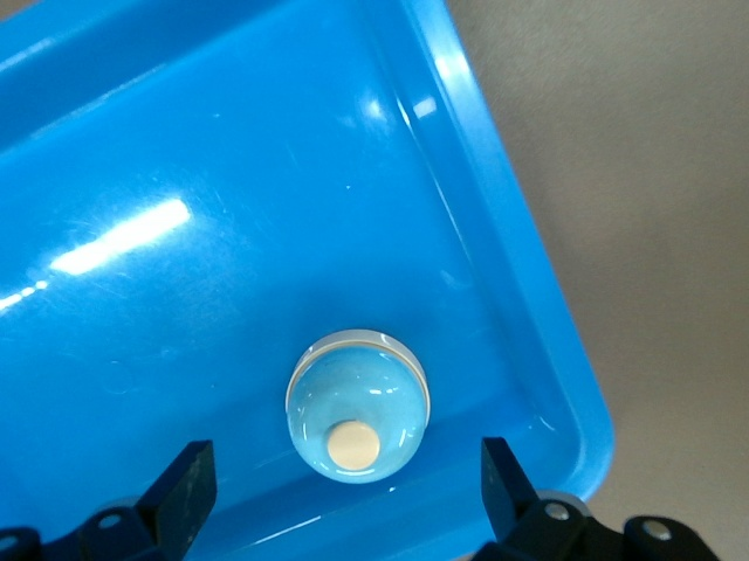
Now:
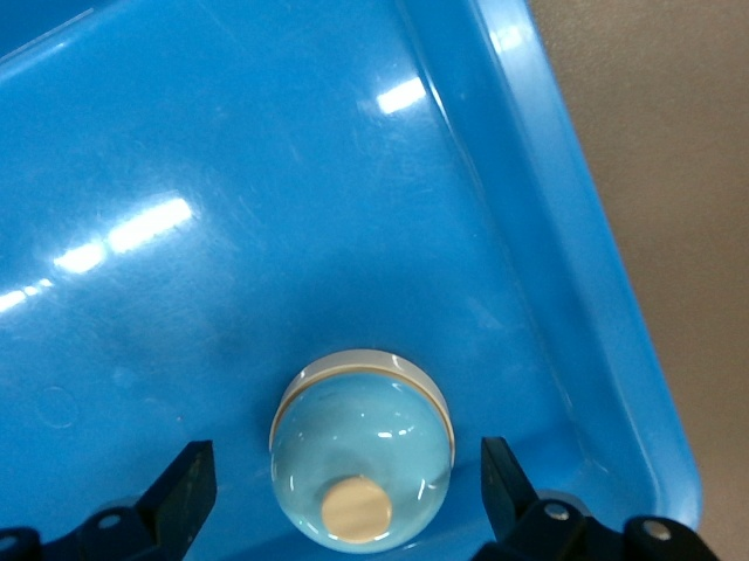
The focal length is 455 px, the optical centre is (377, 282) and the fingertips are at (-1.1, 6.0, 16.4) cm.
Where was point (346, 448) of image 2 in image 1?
[345, 401]
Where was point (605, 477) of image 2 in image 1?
[548, 432]
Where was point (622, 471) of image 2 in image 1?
[559, 427]
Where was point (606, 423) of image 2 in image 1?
[546, 388]
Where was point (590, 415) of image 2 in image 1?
[535, 381]
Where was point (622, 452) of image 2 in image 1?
[558, 412]
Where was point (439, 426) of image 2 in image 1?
[417, 386]
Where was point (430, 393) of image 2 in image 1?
[410, 362]
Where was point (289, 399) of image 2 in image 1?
[300, 368]
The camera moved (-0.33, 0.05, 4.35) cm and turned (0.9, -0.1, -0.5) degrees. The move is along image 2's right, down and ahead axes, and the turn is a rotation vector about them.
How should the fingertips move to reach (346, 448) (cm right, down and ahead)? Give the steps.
Match in image 1: (345, 401)
Lens distortion: small
Without the rotation = (345, 401) rotated by (-0.9, 0.1, 0.5) degrees = (345, 408)
Parallax in y = 408 - 448 = -40 px
Pixels from centre = 408 - 282 = 126 px
Depth = (focal length * move down - pixels from centre * move ahead) / parallax = (455 * 0.05 - 126 * 4.35) / (-40) = (22.75 - 548.1) / (-40) = -525.35 / (-40) = 13.1 cm
Right of the camera = (x - centre x) * depth / focal length = (346 - 377) * 13.1 / 455 = -0.9 cm
Down from the camera = (y - centre y) * depth / focal length = (448 - 282) * 13.1 / 455 = 4.8 cm
From the fingertips = (right, down, depth) - fingertips = (-0.9, 4.8, 13.1) - (-1.1, 6.0, 16.4) = (0.2, -1.2, -3.3) cm
If I closed now, would that point be between the fingertips? maybe
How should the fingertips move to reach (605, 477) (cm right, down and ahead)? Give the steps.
Match in image 1: (548, 432)
Lens distortion: small
Without the rotation = (548, 432) rotated by (-0.9, 0.1, 0.5) degrees = (548, 442)
Parallax in x = 548 - 605 = -57 px
Pixels from centre = 548 - 377 = 171 px
Depth = (focal length * move right - pixels from centre * move ahead) / parallax = (455 * (-0.33) - 171 * 4.35) / (-57) = (-150.15 - 743.85) / (-57) = -894 / (-57) = 15.7 cm
Right of the camera ~ 8.0 cm
Down from the camera ~ 6.8 cm
From the fingertips = (right, down, depth) - fingertips = (8.0, 6.8, 15.7) - (-1.1, 6.0, 16.4) = (9.1, 0.8, -0.7) cm
If I closed now, would that point be between the fingertips? no
